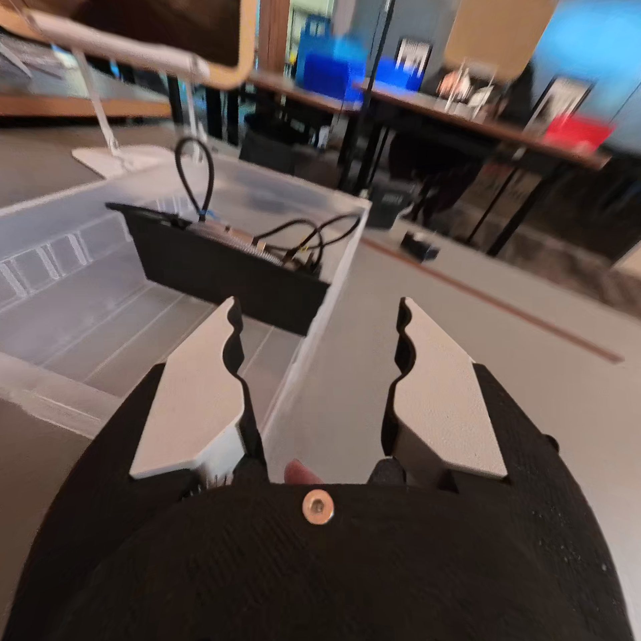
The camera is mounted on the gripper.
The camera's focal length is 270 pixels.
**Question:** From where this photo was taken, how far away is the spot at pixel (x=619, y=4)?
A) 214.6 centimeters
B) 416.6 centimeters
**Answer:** A

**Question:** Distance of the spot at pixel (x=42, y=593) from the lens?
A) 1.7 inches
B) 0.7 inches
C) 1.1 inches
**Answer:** A

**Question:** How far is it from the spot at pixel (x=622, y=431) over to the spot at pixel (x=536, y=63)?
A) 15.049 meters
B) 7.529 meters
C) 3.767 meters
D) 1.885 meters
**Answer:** C

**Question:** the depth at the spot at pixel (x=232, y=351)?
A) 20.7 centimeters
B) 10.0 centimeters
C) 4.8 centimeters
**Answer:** B

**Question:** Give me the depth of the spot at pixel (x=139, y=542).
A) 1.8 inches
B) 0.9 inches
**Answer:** A

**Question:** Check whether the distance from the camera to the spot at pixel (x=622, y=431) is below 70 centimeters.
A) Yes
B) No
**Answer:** A

